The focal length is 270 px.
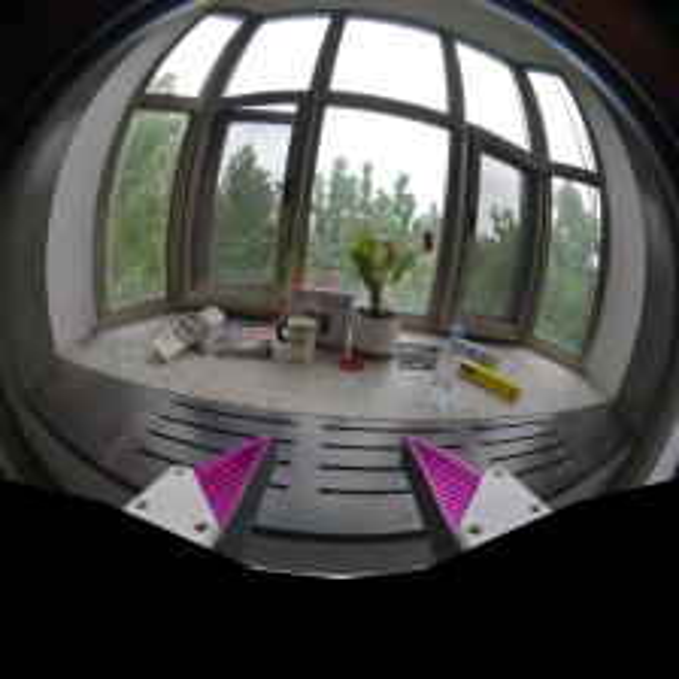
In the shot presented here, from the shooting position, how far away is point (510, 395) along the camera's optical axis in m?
0.718

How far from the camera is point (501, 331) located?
1239 millimetres

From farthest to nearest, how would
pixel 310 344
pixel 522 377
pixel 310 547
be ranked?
1. pixel 522 377
2. pixel 310 344
3. pixel 310 547

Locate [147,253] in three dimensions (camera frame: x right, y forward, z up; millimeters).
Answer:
(-921, 961, 407)

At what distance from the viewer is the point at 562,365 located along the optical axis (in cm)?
106.0

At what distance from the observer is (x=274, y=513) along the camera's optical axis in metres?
0.330

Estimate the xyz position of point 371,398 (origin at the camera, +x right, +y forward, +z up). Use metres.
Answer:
(0.082, 0.681, -0.157)

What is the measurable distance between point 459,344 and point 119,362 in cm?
103.7

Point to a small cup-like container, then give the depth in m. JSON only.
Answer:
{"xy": [301, 341], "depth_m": 0.798}

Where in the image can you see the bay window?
(365, 153)

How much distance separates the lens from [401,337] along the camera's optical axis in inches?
46.47

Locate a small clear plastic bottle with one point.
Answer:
[447,377]

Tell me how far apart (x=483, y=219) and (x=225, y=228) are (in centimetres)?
126.7

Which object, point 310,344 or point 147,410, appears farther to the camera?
point 310,344

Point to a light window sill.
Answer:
[137,359]

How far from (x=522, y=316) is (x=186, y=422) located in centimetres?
157.1

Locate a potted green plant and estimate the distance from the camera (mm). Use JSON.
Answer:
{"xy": [377, 280], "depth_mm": 883}

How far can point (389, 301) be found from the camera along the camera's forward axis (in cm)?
128.6

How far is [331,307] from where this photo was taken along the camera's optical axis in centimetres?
91.2

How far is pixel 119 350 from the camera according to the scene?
71.2 cm

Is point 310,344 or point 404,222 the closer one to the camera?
point 310,344

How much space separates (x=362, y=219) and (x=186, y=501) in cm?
123.4
